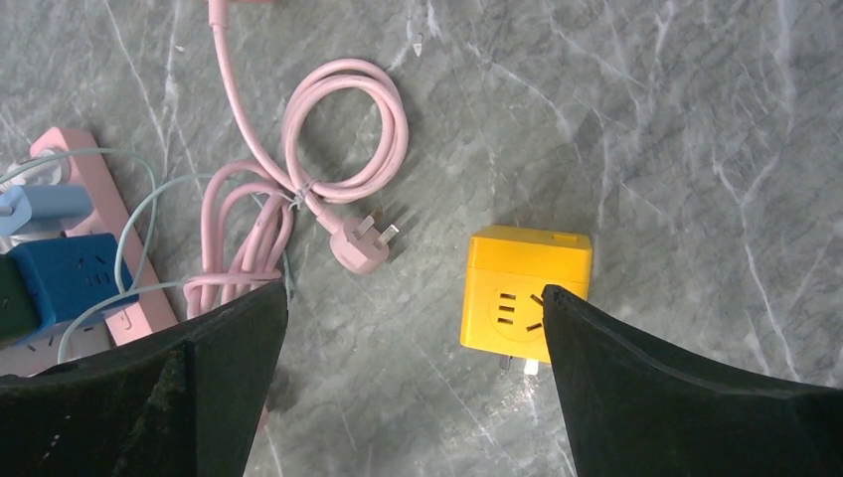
The remaining forward travel before the fingers are even with the pink power strip at column 147, row 317 is 88 millimetres.
The sideways correction needed to align the end effector with the light blue plug is 274 millimetres to the left.
Centering the tool tip on the pink power strip at column 147, row 317 calls for a sideways translation of 219 millimetres to the left.
Measured along the approach axis, the fingertips are short of the light blue plug by 129 millimetres.
